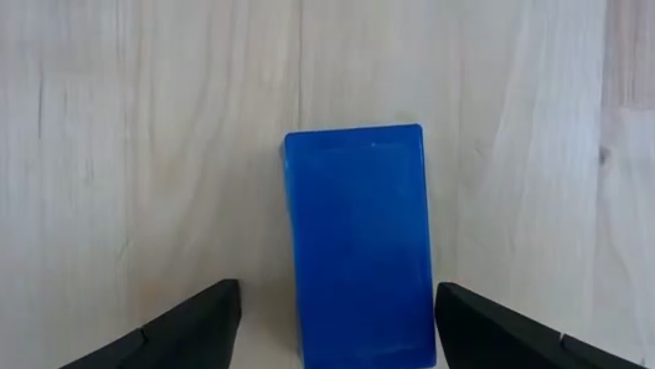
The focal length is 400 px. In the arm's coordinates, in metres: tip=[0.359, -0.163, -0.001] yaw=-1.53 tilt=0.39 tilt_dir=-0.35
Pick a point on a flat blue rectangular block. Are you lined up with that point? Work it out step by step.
Flat blue rectangular block: pixel (360, 252)
Going straight down, the gripper lands at: (334, 298)
Gap right in the picture ~ 0.003 m
Gap up in the picture ~ 0.013 m
Picture right, in the arm's axes = (cos(yaw), sin(yaw)) = (cos(-1.53), sin(-1.53)) = (0.041, -0.999)
Picture up, in the arm's axes = (-sin(yaw), cos(yaw)) = (0.999, 0.041)
Move = gap right * picture right + gap up * picture up = 0.003 * (0.041, -0.999) + 0.013 * (0.999, 0.041) = (0.013, -0.002) m
New position = tip + move = (0.359, -0.163) + (0.013, -0.002) = (0.372, -0.165) m
Length of the move = sqrt(0.013**2 + (-0.002)**2) = 0.013 m
Lined up (within 0.02 m)? 0.013 < 0.02, so yes
